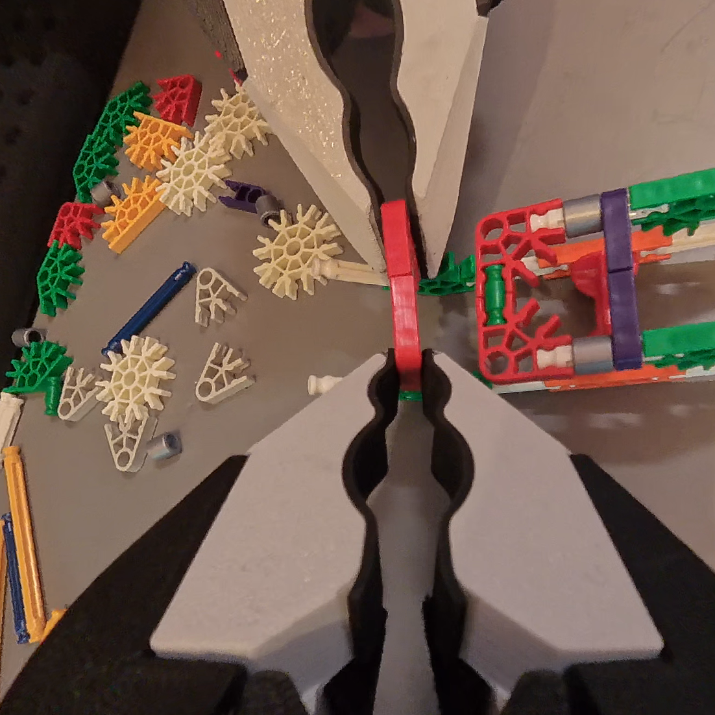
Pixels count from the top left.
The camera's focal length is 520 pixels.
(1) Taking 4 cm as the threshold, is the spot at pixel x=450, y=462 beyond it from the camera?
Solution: Yes
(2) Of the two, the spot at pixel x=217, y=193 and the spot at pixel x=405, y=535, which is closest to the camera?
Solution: spot at pixel x=405, y=535
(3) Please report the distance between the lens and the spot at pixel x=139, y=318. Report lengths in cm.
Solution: 23.9
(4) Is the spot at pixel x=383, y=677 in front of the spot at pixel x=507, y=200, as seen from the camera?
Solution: Yes
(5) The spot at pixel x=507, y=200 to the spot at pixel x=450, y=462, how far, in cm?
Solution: 12.0
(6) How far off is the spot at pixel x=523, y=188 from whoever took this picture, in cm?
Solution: 18.4
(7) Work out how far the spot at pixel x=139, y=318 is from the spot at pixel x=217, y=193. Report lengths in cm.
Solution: 6.5
